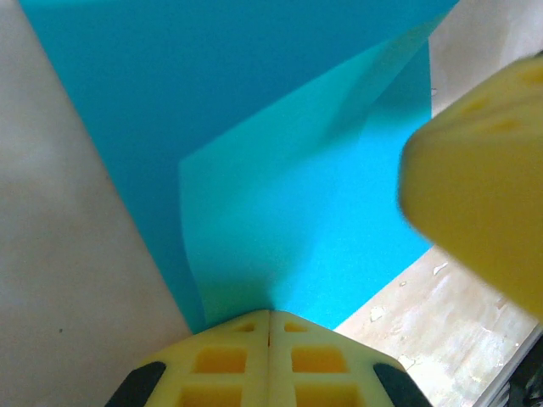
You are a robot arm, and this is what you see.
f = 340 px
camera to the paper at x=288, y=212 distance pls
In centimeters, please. Estimated at 8.7 cm.
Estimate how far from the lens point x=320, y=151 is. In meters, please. It's 0.088 m away.
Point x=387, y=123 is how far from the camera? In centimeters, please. Close to 9.9 cm.
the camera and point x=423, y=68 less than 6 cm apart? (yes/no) no
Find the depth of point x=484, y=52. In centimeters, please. Maybe 11.9 cm.
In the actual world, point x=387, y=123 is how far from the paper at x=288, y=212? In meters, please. About 0.042 m.
